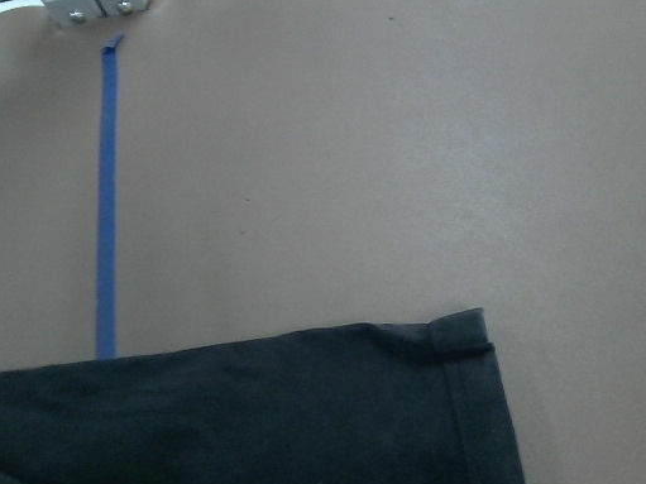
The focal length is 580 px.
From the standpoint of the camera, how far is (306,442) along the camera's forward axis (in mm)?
247

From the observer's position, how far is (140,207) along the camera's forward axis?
0.325 meters

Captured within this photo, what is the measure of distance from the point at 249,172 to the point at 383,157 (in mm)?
75

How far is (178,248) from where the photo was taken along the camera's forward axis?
0.310 m

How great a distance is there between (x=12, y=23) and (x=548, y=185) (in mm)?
373

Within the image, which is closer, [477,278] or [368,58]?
[477,278]

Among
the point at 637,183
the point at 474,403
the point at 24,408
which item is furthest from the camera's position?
the point at 637,183

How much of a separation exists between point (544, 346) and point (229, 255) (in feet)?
0.523

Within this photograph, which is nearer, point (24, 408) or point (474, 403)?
point (474, 403)

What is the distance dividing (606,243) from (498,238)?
0.168 feet

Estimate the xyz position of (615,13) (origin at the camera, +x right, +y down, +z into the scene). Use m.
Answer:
(0.180, -0.141, 0.353)

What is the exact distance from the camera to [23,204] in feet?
1.104

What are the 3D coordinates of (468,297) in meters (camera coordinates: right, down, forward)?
(0.070, 0.027, 0.277)

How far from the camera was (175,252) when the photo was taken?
0.309 m

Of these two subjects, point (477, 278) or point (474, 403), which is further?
point (477, 278)

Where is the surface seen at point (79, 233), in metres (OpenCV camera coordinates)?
(-0.132, -0.005, 0.322)

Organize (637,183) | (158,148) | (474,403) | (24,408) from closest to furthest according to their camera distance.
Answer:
(474,403), (24,408), (637,183), (158,148)

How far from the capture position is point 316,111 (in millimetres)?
344

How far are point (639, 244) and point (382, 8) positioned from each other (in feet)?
0.711

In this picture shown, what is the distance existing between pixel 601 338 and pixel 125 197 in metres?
0.255

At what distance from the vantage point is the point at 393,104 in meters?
0.339

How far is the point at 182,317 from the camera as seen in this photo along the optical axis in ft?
0.955

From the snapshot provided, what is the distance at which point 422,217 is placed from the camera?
0.301 meters
